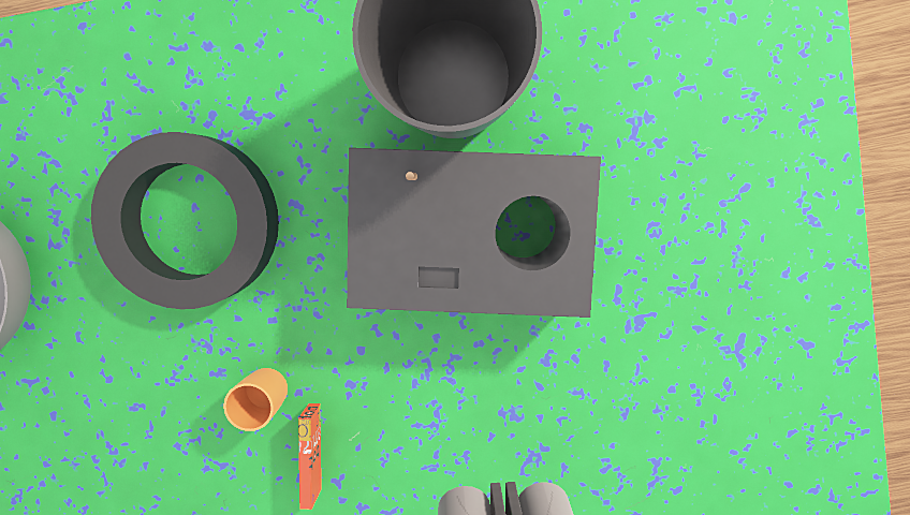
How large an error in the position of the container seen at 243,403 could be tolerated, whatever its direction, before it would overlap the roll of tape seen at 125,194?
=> 0.054 metres.
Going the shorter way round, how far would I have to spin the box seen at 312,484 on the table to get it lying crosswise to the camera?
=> 89°.
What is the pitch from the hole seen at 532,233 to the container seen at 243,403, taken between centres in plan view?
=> 0.214 metres.
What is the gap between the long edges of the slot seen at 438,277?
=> 0.012 metres.
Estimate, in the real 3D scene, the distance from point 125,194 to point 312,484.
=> 0.227 metres.
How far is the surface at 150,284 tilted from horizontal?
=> 0°.
